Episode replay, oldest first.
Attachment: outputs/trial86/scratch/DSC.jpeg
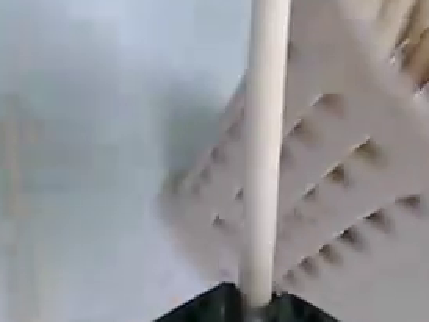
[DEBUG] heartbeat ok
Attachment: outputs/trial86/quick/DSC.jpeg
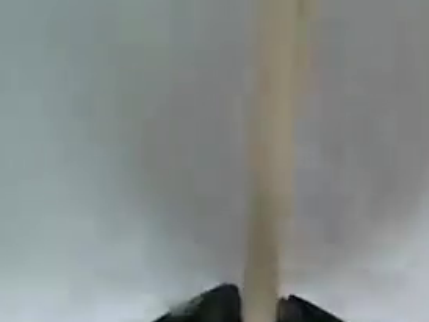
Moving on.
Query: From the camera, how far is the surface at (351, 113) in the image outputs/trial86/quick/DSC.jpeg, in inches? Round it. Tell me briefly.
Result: Close to 6 inches.
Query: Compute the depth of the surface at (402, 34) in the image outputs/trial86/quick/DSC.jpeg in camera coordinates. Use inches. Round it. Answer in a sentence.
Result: The surface at (402, 34) in the image outputs/trial86/quick/DSC.jpeg sits about 6 inches away.
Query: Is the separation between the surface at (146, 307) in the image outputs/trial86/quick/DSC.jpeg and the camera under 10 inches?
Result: yes
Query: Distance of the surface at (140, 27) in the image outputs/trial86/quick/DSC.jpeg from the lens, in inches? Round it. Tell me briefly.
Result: About 6 inches from the camera.
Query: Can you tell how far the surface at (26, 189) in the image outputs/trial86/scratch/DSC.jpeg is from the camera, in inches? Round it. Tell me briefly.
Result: Estimated at 12 inches.
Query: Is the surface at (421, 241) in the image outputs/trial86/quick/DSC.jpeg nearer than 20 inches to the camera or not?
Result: yes
